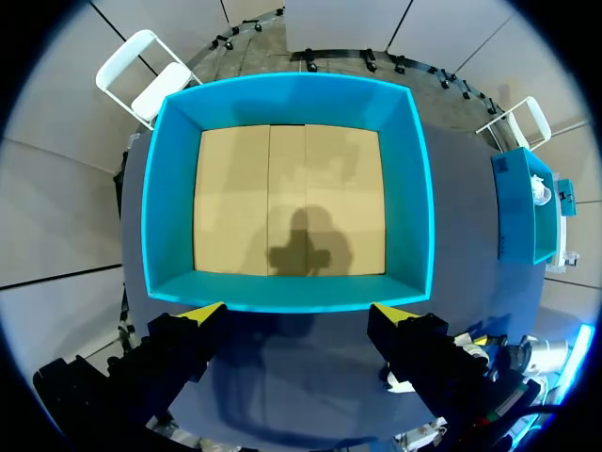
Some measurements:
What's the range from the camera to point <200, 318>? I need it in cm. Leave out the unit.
8.0

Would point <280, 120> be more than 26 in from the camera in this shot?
Nope.

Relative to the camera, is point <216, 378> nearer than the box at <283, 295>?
Nope.

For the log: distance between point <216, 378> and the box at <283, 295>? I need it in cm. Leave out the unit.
33.0

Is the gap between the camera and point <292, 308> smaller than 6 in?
Nope.

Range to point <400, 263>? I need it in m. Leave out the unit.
0.285

